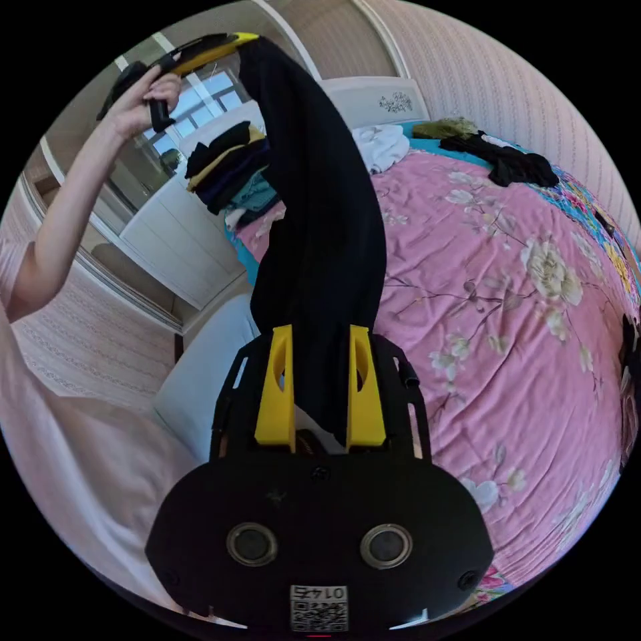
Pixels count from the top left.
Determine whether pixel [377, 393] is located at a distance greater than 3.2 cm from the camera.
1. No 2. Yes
2.
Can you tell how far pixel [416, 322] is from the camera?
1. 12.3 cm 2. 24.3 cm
2.
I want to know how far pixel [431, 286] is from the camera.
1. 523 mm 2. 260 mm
2.
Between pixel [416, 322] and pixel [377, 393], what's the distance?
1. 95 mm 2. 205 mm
2.
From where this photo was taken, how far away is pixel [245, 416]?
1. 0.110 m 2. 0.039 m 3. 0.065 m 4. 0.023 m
3.
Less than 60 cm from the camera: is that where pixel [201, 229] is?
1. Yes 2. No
2.
